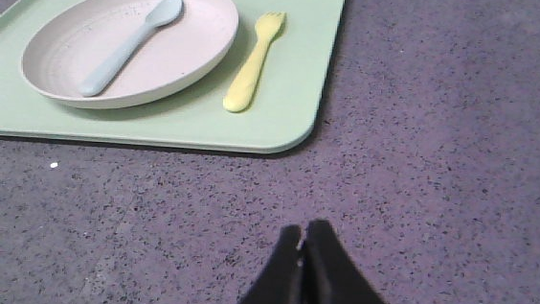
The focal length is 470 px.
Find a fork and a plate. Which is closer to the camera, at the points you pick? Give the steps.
Fork: at (241, 90), depth ≈ 39.6 cm
Plate: at (186, 49), depth ≈ 45.5 cm
Compare the depths: 39.6 < 45.5
Answer: fork
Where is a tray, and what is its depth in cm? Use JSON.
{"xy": [190, 119], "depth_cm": 38.3}
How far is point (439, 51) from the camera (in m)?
0.42
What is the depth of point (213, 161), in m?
0.35
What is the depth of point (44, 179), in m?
0.35
